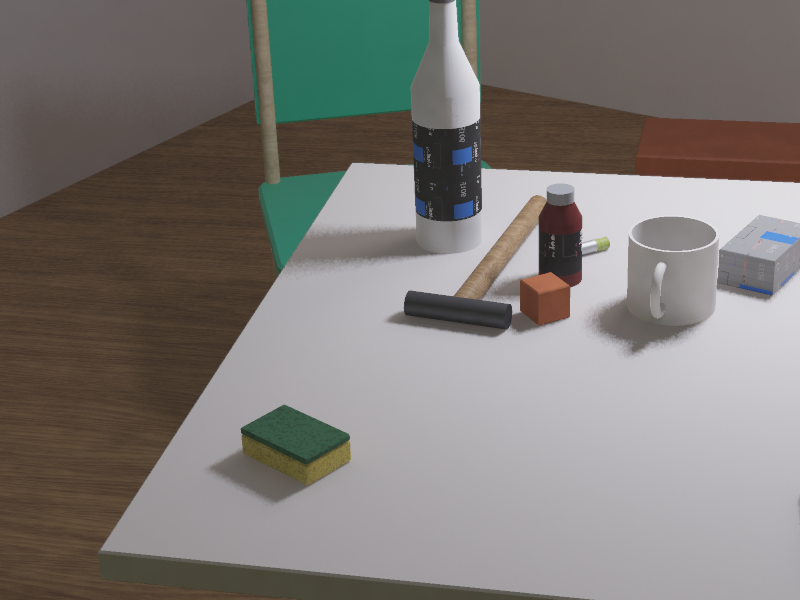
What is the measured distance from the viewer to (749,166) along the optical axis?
10.271ft

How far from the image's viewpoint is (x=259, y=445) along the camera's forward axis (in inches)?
57.61

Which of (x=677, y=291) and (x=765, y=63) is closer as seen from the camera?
(x=677, y=291)

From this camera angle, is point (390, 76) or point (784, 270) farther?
point (390, 76)

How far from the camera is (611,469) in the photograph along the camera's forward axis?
4.727ft

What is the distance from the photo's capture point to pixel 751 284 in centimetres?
173.7

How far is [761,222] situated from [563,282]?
261 millimetres

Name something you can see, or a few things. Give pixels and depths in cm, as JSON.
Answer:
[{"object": "bottle", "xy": [561, 235], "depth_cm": 173.6}, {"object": "box", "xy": [761, 255], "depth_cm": 172.4}]

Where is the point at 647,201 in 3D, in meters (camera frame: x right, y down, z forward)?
(0.297, -0.118, 1.964)

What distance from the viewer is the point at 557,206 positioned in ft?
5.681

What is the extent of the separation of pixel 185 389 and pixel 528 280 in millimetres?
1715

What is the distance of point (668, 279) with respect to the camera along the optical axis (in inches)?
65.14

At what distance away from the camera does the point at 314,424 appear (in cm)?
147.6

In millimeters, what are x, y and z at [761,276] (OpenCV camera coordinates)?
(381, -25, 1726)

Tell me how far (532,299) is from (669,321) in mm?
141

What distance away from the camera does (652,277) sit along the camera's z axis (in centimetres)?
163.2

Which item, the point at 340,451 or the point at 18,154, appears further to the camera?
the point at 18,154

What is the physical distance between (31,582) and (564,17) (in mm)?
2523
